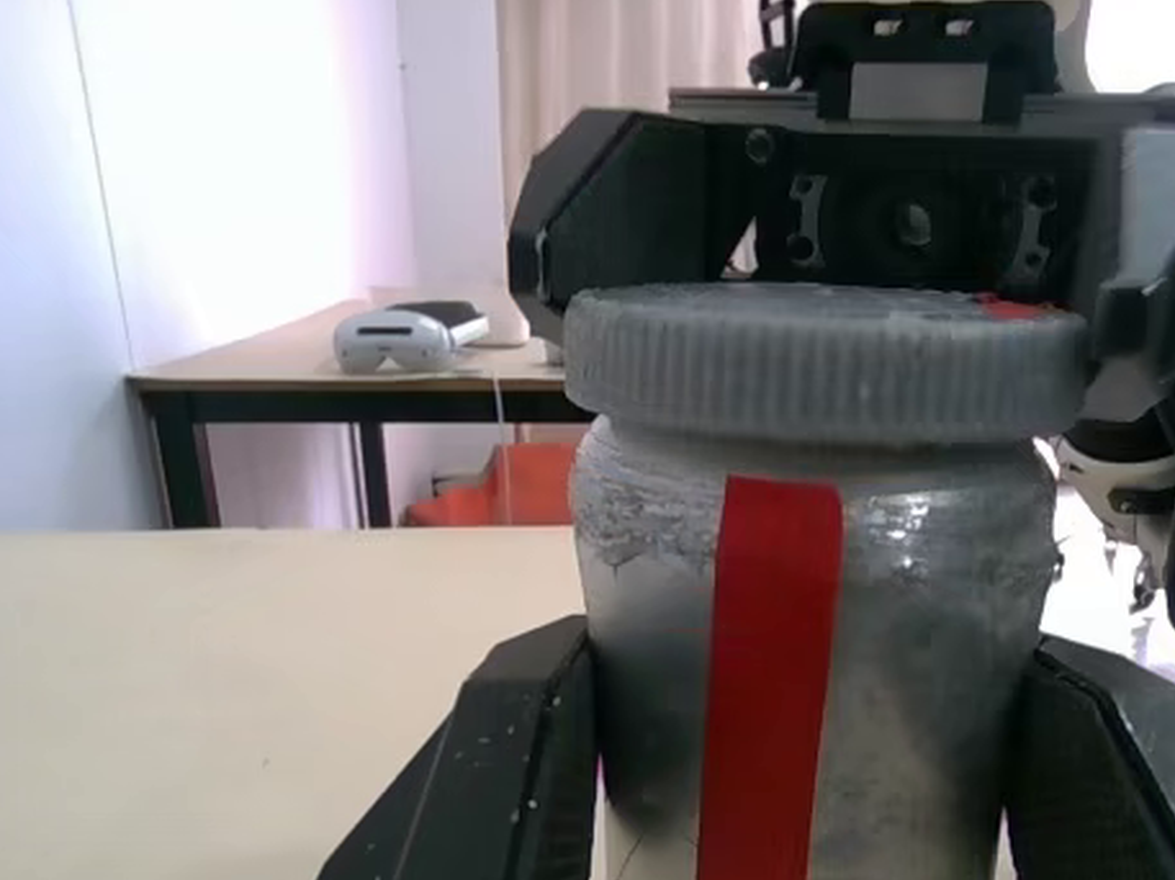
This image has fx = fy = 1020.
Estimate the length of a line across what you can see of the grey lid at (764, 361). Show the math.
Physical size ≈ 4.1 cm
Opposite edges: (567, 353), (1086, 375)
Size in pixels = sqrt((1086 - 567)^2 + (375 - 353)^2) = 519 px
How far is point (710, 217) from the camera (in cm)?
14.6
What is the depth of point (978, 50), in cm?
14.3
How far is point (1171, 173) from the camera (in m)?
0.092
